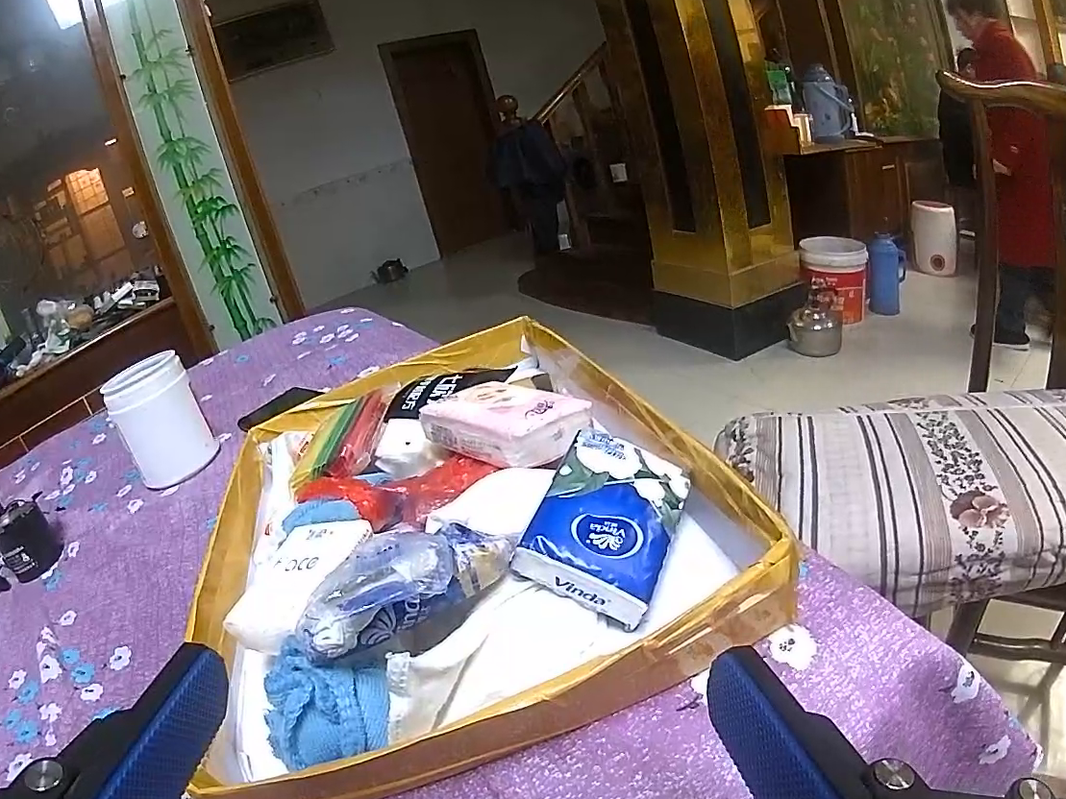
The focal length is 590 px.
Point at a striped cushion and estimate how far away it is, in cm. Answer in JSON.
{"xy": [941, 500], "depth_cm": 41.1}
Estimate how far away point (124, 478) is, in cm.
55.9
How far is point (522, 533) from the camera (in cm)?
23.3
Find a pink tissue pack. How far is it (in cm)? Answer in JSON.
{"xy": [504, 423], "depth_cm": 27.3}
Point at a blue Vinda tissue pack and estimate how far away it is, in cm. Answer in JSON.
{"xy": [605, 522], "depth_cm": 21.6}
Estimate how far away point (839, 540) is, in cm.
45.3
